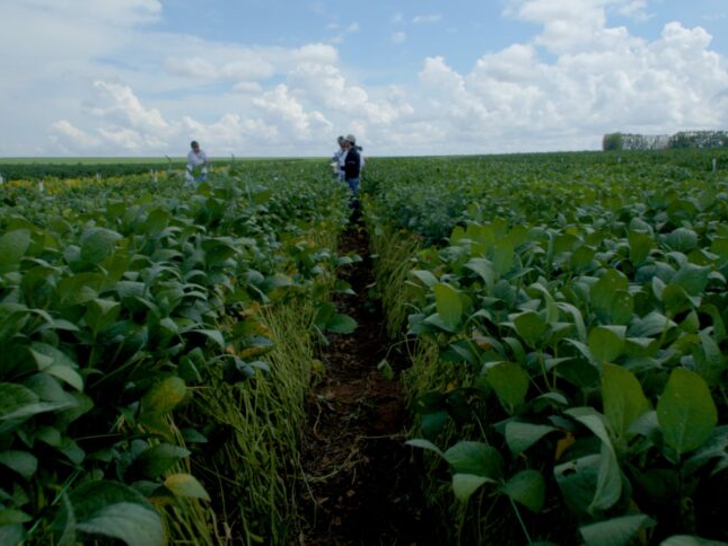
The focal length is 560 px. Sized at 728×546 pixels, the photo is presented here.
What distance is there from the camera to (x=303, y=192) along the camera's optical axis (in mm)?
7912

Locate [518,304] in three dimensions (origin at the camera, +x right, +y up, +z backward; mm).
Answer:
(498, -100, -1796)

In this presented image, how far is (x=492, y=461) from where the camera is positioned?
129cm

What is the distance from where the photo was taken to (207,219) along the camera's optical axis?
341 centimetres

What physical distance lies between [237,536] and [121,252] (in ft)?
4.32

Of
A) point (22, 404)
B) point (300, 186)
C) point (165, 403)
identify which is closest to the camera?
point (22, 404)

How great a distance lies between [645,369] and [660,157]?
42871mm

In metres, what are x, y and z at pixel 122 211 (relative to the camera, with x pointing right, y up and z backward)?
(-1.35, 0.34, -3.15)

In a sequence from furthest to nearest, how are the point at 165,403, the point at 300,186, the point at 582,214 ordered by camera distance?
1. the point at 300,186
2. the point at 582,214
3. the point at 165,403

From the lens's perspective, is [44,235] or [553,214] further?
[553,214]

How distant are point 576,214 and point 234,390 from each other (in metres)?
2.38

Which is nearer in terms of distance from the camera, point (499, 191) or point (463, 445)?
point (463, 445)

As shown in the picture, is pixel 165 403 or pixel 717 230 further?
pixel 717 230

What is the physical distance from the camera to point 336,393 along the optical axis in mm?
4270

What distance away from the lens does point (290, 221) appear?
247 inches

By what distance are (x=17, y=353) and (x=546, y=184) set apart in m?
6.31

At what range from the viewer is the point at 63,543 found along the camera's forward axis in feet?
3.28

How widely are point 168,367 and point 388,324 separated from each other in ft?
11.9

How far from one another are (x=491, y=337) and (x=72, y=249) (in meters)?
1.46

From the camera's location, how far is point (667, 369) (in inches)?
54.0

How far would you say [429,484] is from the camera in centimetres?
262

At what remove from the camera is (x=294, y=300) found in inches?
170

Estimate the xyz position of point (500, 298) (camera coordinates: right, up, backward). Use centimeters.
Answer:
(45, -8, -183)
